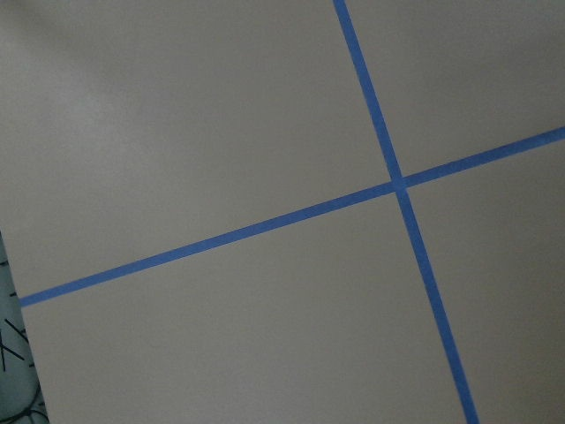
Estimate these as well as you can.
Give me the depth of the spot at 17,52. 16.7 inches
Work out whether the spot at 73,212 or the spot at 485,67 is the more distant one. the spot at 73,212
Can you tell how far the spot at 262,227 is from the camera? 14.9 inches
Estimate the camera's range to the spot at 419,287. 14.0 inches
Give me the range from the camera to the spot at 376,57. 14.3 inches
